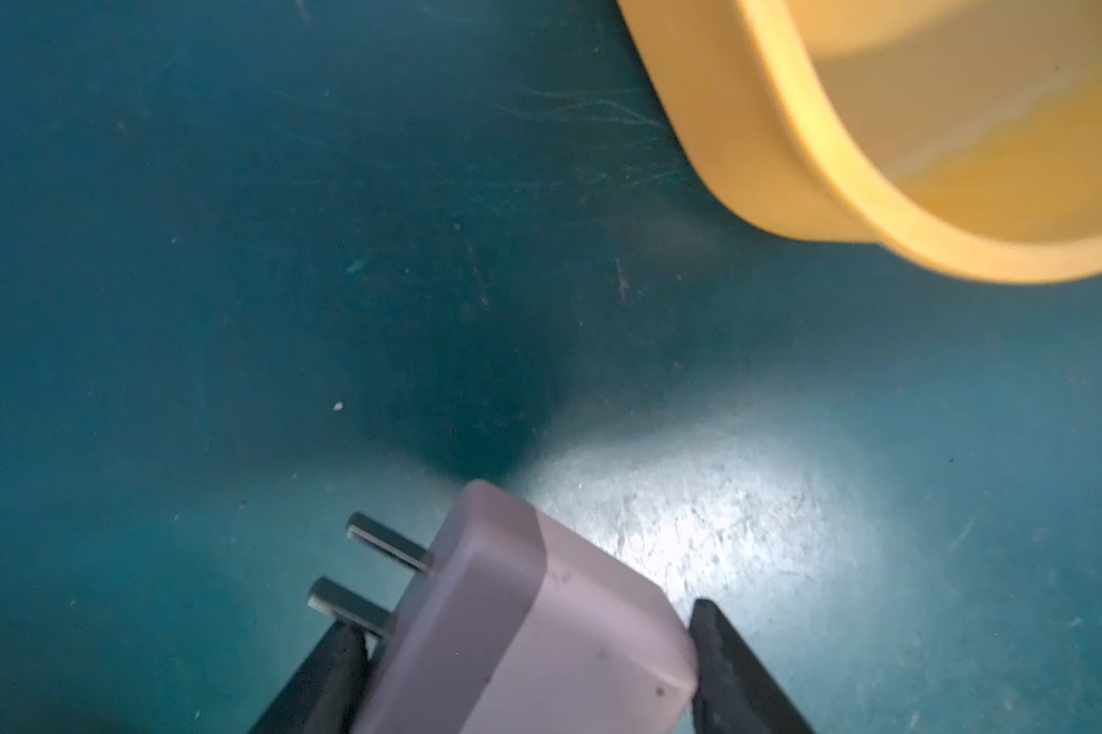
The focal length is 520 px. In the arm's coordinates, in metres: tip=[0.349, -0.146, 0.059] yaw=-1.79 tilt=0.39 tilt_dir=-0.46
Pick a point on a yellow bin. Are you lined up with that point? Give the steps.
Yellow bin: pixel (1000, 100)
Where the gripper would land: (526, 602)
Offset right in the image: about 0.133 m
Offset up in the image: about 0.098 m
Image right, in the arm's axes = (cos(yaw), sin(yaw)) = (cos(-1.79), sin(-1.79)) = (-0.217, -0.976)
Image up, in the arm's axes = (-sin(yaw), cos(yaw)) = (0.976, -0.217)
Move = offset right * image right + offset up * image up = 0.133 * (-0.217, -0.976) + 0.098 * (0.976, -0.217) = (0.067, -0.151) m
Target = tip + move = (0.349, -0.146) + (0.067, -0.151) = (0.416, -0.297) m
Distance to move = sqrt(0.067^2 + (-0.151)^2) = 0.165 m
Lined up (within 0.02 m)? 0.165 >= 0.02, so no
